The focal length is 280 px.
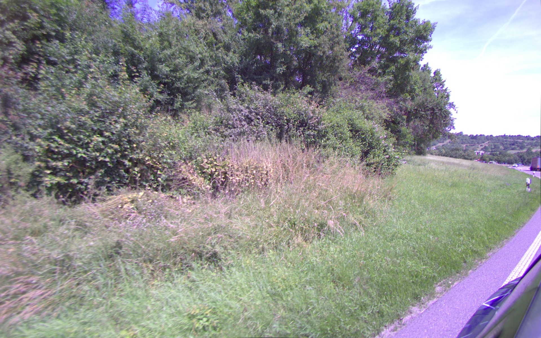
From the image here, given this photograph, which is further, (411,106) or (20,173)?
(411,106)

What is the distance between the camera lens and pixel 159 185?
244 inches

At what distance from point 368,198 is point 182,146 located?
5.32 m

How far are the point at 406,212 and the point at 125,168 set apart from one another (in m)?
7.13

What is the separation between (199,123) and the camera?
756cm

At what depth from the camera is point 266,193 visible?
265 inches

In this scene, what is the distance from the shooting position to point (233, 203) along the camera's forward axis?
551cm

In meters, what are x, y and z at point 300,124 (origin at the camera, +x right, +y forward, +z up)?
(1.07, 8.99, 1.29)

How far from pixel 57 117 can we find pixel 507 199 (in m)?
14.4

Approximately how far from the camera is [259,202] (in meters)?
5.96

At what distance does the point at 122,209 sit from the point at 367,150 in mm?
10151

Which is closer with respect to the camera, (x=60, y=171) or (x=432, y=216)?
(x=60, y=171)

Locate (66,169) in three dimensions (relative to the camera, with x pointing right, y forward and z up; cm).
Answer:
(-355, 496, -6)

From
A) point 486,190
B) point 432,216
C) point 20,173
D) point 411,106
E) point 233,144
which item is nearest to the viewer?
point 20,173

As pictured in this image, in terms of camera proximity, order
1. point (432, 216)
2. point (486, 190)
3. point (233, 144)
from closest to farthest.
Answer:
point (233, 144) < point (432, 216) < point (486, 190)

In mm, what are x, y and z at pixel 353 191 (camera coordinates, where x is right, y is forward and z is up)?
(2244, 7255, -651)

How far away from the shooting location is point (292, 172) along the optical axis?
7.61 m

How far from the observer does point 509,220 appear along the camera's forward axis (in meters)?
7.44

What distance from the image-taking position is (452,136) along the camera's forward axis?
3020cm

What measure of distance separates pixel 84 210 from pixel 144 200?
141 centimetres

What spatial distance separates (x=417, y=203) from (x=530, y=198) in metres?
6.46

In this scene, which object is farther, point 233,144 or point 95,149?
point 233,144

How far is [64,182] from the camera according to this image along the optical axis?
4.91 meters
